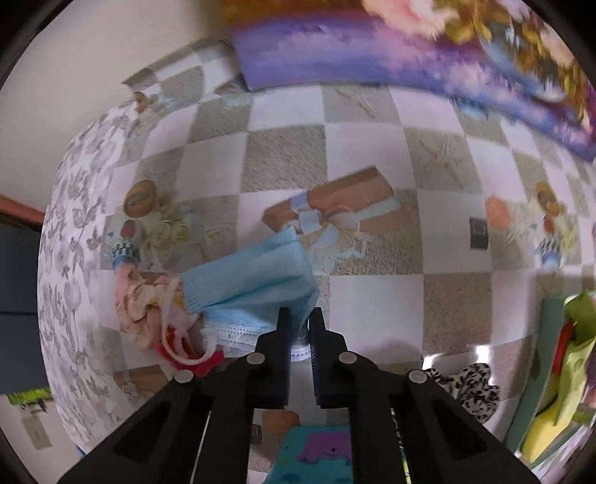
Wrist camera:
> For this image, determine the depth of pixel (473, 207).
13.9 centimetres
> Which is at a greater distance from the camera, pixel (173, 130) or pixel (370, 441)?
pixel (173, 130)
> Does the photo show a crumpled pink cloth?
yes
> Point to the blue face mask.
(253, 279)
> Locate the checkered tablecloth and estimate the distance from the camera (centimeters).
(372, 156), 15.7 centimetres
